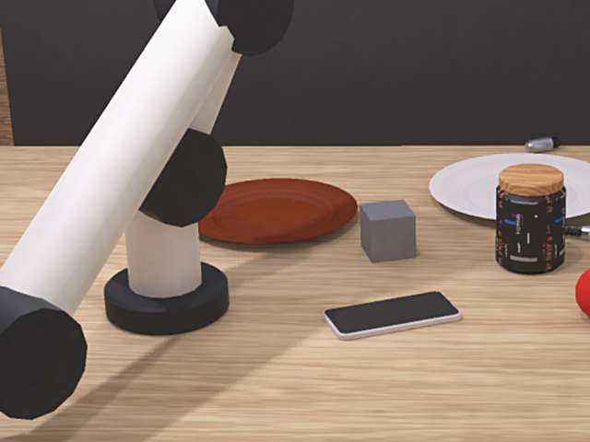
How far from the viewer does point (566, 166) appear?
220.1 centimetres

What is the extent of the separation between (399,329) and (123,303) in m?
0.312

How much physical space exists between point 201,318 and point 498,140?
883 mm

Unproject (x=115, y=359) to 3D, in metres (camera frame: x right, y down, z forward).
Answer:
(-0.196, 0.152, 1.745)

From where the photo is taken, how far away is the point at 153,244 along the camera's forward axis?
5.846ft

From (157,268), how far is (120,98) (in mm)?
231

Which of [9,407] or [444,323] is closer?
[9,407]

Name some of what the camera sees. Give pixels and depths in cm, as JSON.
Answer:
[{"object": "cube", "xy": [387, 230], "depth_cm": 194.4}, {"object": "phone", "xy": [391, 315], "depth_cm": 179.9}]

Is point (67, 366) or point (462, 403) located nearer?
point (67, 366)

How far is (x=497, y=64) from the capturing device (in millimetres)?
2486

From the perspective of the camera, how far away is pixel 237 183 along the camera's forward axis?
7.185 ft

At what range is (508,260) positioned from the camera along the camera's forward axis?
1.905 meters

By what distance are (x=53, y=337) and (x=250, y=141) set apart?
1.142m

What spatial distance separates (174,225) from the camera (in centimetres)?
175.3

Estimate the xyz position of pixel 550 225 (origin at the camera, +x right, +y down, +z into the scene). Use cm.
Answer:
(30.1, 0.5, 187.9)

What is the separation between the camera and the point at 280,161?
2.305 metres

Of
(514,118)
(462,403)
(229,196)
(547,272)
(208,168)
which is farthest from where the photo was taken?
(514,118)

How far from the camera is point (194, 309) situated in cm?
179.0
